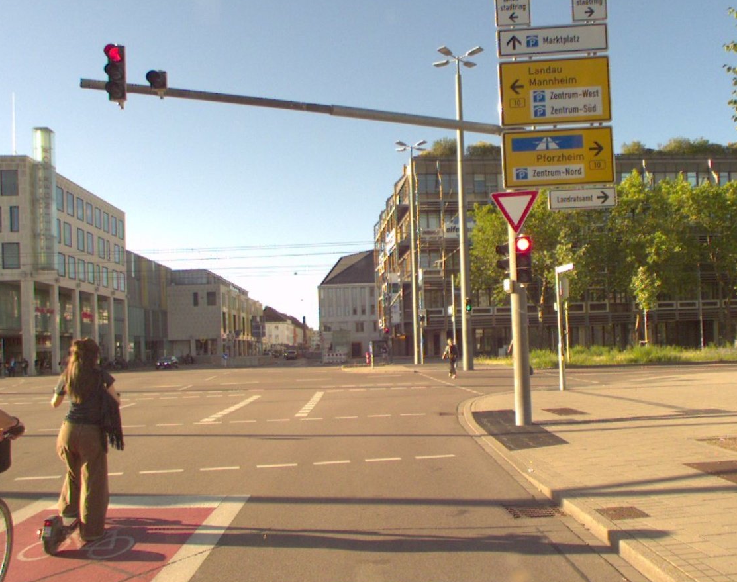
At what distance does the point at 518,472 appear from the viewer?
7316 millimetres

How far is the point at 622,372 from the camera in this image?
83.1 feet

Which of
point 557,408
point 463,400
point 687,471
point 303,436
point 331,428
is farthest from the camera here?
point 463,400

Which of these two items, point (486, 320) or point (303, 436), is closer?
point (303, 436)

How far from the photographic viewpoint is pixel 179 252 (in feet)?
112

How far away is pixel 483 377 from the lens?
24.4 m

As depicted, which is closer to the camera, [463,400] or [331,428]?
[331,428]

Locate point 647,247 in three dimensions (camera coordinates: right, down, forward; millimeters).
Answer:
(23762, -3479, 55089)

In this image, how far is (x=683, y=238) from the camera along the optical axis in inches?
2359

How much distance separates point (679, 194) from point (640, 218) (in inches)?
152

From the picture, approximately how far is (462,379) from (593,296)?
49400 millimetres

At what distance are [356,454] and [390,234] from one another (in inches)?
2524

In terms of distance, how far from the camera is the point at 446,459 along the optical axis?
8.18 m

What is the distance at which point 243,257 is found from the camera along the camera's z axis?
37146mm

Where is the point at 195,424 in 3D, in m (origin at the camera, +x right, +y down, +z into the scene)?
(-3.36, 2.57, 12.34)

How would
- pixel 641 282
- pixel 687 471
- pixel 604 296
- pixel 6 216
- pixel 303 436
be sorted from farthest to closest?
pixel 604 296 > pixel 6 216 > pixel 641 282 > pixel 303 436 > pixel 687 471

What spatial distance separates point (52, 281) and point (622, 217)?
56.4 metres

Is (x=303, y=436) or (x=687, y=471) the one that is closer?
(x=687, y=471)

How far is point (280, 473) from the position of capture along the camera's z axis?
24.5 ft

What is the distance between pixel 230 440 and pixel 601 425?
6077 mm

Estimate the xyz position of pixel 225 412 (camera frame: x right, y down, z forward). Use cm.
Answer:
(-326, 275, 1453)

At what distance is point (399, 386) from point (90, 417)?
17010 mm

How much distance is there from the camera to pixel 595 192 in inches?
441
